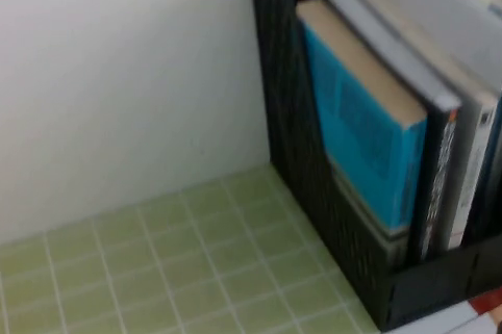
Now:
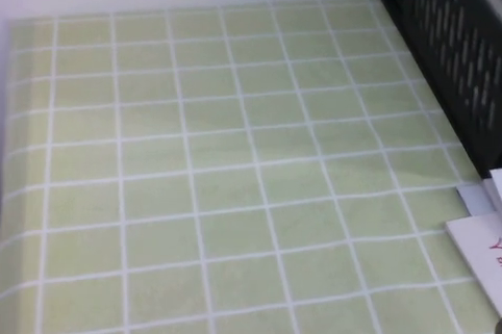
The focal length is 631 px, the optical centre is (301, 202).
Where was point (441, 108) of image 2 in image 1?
[337, 268]
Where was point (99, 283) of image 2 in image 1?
out of view
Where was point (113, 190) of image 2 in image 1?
out of view
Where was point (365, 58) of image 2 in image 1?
[268, 230]
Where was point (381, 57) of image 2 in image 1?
[282, 226]
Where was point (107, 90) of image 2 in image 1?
[54, 313]
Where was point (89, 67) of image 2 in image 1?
[34, 293]
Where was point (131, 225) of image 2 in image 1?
out of view
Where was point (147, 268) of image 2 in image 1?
out of view
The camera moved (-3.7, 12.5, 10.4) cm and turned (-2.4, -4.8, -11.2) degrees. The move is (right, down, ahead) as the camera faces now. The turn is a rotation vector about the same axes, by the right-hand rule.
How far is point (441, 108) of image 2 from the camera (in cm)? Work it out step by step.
Same point in image 1: (337, 268)
Lens distortion: small
Corrected for the turn = (337, 268) rotated by (2.4, 4.8, 11.2) degrees = (379, 253)
Disparity in y = 253 − 108 = 145 px
Pixels from centre = 253 − 202 = 51 px
Depth = (focal length × move down − pixels from centre × move ahead) ÷ disparity = (631 × 12.5 − 51 × 10.4) ÷ 145 = (7887.5 − 530.4) ÷ 145 = 7357.1 ÷ 145 = 50.7 cm
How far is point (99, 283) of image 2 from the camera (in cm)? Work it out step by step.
Same point in image 1: out of view, so can't triangulate
Estimated depth ≈ 38.4 cm
